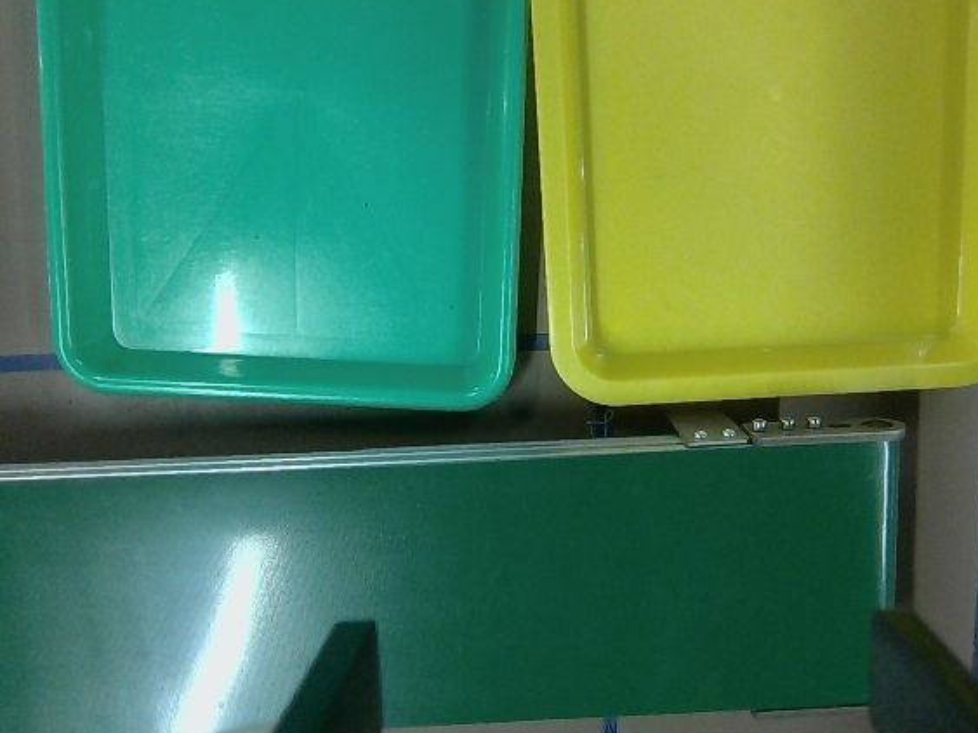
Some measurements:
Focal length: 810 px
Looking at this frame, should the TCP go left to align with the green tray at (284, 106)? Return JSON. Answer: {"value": true}
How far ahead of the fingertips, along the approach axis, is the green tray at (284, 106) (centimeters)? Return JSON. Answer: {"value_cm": 30.1}
